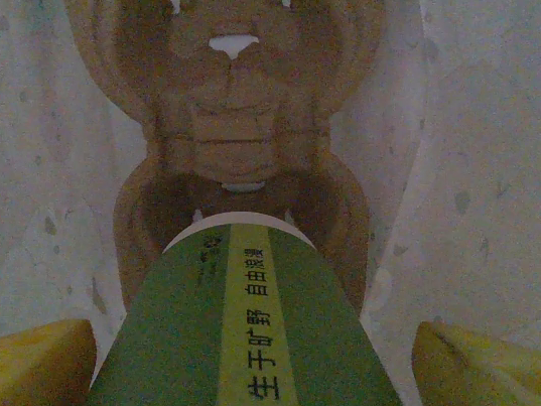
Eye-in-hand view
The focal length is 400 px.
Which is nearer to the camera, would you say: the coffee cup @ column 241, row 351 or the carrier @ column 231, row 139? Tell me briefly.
Closer: the coffee cup
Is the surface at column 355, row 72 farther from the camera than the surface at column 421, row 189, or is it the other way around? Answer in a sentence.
That's the surface at column 421, row 189.
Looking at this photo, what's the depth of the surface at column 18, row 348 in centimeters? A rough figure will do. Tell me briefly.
7 centimetres from the camera.
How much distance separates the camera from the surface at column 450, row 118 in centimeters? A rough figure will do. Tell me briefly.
Roughly 19 centimetres.
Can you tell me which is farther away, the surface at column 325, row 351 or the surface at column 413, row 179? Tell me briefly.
The surface at column 413, row 179, I'd say.
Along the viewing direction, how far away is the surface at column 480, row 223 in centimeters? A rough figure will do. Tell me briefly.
Depth: 22 centimetres.
